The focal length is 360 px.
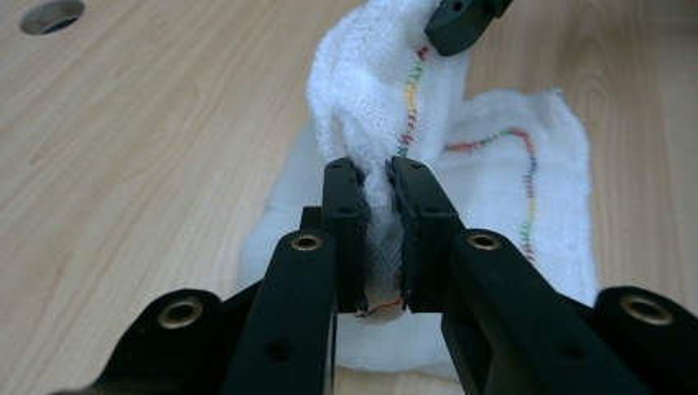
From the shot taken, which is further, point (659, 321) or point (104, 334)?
point (104, 334)

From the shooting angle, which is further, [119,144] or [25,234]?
[119,144]

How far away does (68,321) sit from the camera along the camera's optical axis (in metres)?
0.16

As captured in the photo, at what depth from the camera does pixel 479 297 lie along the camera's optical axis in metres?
0.06

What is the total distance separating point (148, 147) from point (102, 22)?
14.8 centimetres

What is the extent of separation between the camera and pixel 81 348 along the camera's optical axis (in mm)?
152

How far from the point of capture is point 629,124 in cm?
19.9

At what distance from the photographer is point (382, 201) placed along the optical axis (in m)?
0.10

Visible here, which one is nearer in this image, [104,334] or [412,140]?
[412,140]

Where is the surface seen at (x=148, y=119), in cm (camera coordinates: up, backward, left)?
(4.9, -22.0, 12.4)

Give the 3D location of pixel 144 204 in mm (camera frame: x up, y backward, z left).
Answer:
(-4, -188, 108)

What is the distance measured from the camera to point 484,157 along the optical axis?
19.1 cm

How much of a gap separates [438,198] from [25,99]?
0.943ft

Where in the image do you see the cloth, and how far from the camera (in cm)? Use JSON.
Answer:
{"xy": [496, 188], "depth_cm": 18.1}

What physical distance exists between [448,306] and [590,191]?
0.454ft

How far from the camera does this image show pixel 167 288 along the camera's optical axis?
16.3 centimetres

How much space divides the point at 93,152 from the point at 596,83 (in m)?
0.30

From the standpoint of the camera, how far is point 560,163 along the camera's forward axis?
0.607 ft
